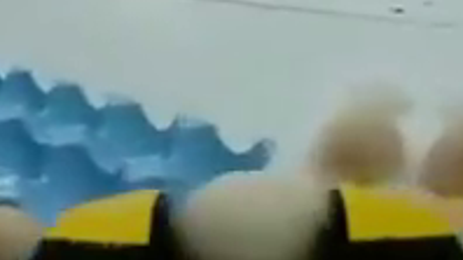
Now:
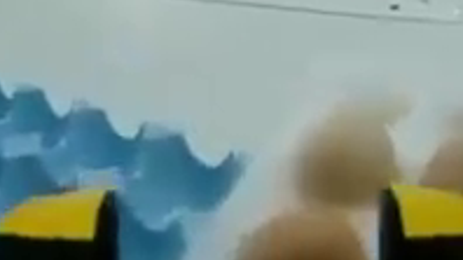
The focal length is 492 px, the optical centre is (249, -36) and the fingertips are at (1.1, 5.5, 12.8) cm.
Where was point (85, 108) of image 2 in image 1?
[120, 102]
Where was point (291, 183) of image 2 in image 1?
[312, 169]
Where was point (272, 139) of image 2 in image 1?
[292, 129]
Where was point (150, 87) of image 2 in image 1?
[176, 82]
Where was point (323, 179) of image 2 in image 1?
[341, 164]
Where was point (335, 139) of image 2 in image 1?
[348, 129]
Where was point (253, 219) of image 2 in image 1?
[282, 197]
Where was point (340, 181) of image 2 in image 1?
[356, 166]
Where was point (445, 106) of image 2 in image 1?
[445, 102]
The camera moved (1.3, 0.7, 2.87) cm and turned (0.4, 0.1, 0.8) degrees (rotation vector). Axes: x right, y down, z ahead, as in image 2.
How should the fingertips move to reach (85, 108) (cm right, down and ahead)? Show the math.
Match in image 1: (120, 102)
Lens distortion: too large to triangulate
Depth by eye: about 23.3 cm
Right of the camera: about -8.4 cm
Down from the camera: about 7.3 cm
From the fingertips = (right, down, depth) - fingertips = (-8.4, 7.3, 23.3) - (1.1, 5.5, 12.8) = (-9.5, 1.8, 10.5) cm
Would the fingertips close on that exact spot? no
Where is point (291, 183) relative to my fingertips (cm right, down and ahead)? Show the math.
Match in image 1: (312, 169)
Lens distortion: too large to triangulate
Depth by eye: about 17.5 cm
Right of the camera: about 1.6 cm
Down from the camera: about 8.4 cm
From the fingertips = (right, down, depth) - fingertips = (1.6, 8.4, 17.5) - (1.1, 5.5, 12.8) = (0.5, 2.9, 4.7) cm
Would the fingertips close on that exact spot? no
